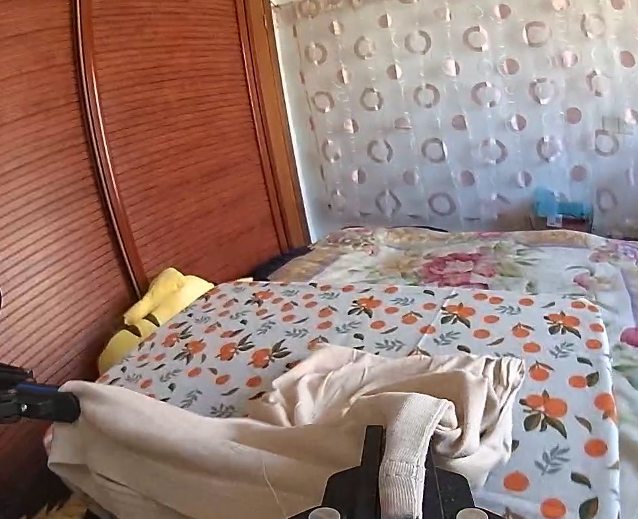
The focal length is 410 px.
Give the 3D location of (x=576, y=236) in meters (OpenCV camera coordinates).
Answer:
(0.914, -0.117, 1.268)

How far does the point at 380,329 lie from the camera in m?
0.521

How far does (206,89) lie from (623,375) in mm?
1432

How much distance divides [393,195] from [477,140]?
1.908 feet

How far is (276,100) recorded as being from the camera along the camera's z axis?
234.9 centimetres

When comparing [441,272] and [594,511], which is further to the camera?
[441,272]

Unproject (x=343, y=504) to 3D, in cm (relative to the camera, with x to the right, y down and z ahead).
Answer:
(0.4, 5.3, 7.8)

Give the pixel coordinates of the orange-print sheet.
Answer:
[465,315]

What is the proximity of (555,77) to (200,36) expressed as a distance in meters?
1.607

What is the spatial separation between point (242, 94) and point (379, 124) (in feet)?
3.343

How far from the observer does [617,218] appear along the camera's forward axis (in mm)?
1682

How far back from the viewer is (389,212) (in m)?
2.394

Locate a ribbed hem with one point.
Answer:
(409, 447)

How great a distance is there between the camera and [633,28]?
1.321 meters

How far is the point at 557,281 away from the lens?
3.464 ft

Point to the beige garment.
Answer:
[188,447]

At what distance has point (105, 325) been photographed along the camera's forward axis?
98.2cm

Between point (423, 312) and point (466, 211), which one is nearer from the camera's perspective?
point (423, 312)

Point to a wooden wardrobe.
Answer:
[36,150]

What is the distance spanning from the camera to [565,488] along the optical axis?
24.1cm

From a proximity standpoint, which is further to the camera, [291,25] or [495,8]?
[291,25]
